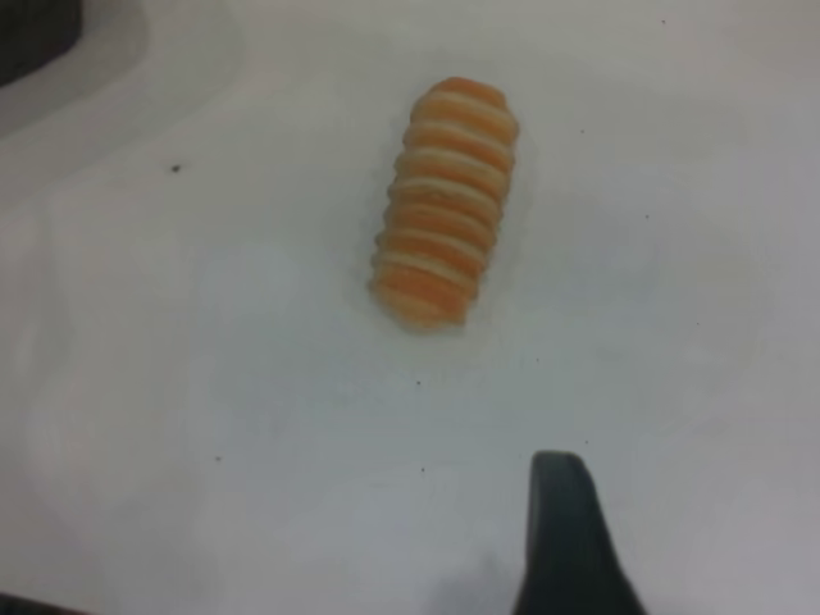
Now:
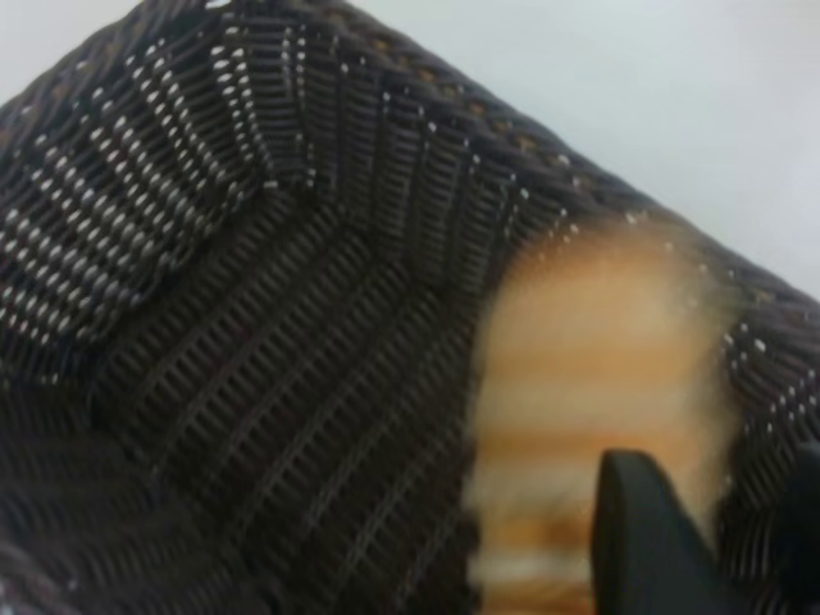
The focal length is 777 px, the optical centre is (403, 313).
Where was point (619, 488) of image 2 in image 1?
on the gripper
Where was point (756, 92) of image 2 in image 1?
out of view
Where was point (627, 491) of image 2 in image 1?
on the gripper
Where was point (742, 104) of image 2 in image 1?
out of view
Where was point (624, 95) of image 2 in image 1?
out of view
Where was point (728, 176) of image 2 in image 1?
out of view
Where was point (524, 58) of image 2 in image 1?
out of view
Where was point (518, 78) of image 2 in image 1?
out of view
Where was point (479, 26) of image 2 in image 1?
out of view
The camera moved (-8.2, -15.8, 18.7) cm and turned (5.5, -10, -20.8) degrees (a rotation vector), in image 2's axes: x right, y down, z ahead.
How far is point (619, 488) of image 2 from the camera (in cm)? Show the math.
In image 1: it moves with the camera, so can't triangulate
Depth ~ 11.0 cm
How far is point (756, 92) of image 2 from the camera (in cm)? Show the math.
In image 1: out of view, so can't triangulate
Depth ~ 37.7 cm
